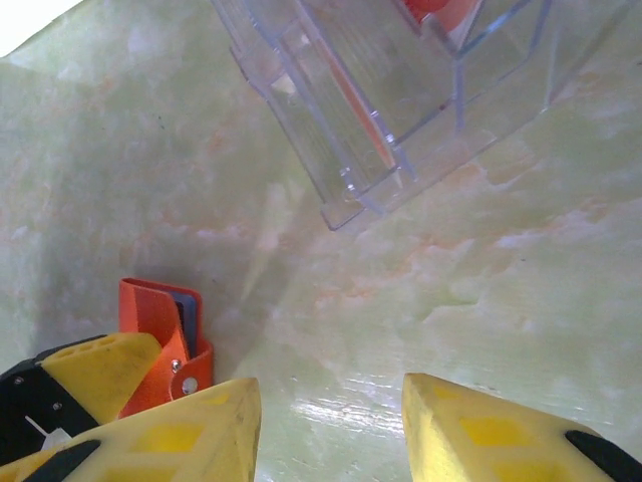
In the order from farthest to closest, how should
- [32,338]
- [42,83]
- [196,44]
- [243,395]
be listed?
[32,338], [42,83], [196,44], [243,395]

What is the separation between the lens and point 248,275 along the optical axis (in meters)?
0.23

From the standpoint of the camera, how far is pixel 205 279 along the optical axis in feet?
0.82

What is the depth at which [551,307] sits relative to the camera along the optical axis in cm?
16.0

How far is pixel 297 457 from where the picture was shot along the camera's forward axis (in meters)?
0.22

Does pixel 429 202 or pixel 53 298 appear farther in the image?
pixel 53 298

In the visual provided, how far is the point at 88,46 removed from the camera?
300 millimetres

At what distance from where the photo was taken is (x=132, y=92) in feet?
0.91

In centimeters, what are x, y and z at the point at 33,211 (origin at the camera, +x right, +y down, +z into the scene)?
(-26.0, -2.7, 34.7)

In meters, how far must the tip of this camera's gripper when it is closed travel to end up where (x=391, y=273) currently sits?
0.11

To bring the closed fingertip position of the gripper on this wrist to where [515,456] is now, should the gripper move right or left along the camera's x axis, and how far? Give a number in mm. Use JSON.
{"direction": "right", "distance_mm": 27}

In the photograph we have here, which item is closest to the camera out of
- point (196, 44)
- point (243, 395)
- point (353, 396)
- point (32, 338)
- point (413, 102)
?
point (243, 395)

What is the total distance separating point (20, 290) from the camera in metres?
0.36

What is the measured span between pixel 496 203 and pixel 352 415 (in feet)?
0.42

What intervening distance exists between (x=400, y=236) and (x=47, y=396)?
0.19 meters

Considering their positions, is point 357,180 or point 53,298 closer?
point 357,180

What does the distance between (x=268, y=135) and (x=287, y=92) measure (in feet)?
0.08

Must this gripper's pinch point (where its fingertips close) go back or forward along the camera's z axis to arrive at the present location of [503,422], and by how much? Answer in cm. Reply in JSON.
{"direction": "back", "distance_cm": 2.2}

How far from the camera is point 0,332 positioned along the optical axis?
1.259 feet

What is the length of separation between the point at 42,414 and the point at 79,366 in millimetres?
28

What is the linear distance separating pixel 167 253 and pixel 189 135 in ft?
0.27

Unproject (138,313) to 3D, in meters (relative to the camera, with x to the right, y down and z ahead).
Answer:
(-0.122, 0.048, 0.257)

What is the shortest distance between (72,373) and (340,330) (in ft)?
0.47

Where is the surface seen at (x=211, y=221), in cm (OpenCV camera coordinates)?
(-7.1, -1.3, 24.7)

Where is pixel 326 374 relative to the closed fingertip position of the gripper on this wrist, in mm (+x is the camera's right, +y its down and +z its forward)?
(0, 35, 119)

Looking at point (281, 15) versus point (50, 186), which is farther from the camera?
point (50, 186)

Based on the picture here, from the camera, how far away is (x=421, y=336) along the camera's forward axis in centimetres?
18.6
